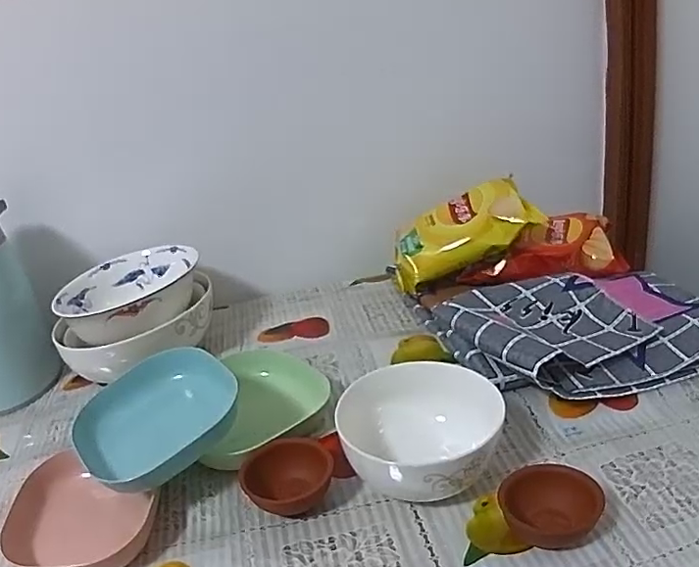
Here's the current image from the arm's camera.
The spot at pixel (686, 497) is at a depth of 0.36 meters.
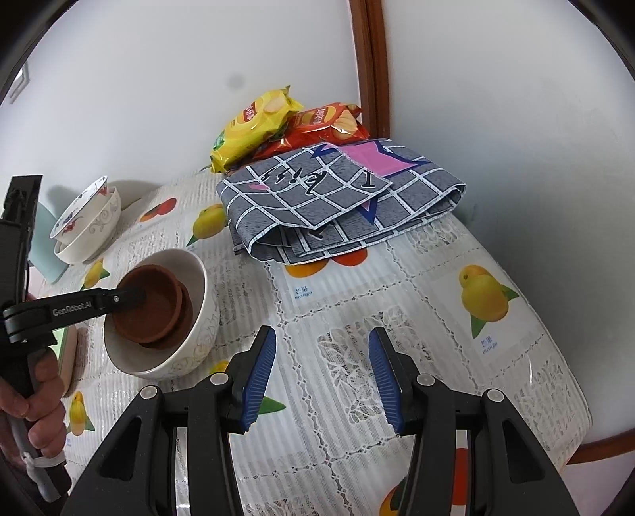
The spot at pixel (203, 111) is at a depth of 0.38 meters.
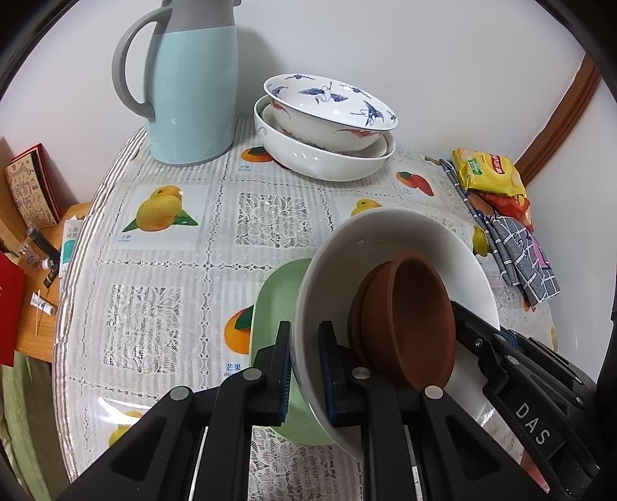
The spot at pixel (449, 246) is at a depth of 0.12 meters.
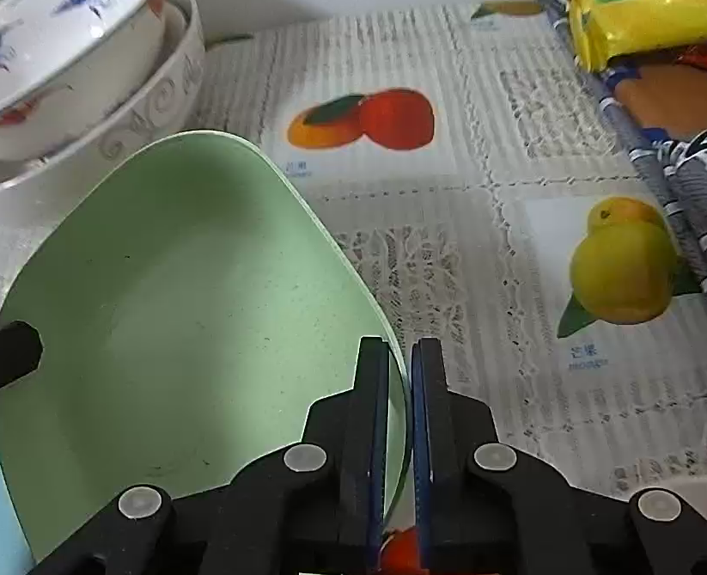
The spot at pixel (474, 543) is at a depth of 0.07 meters.
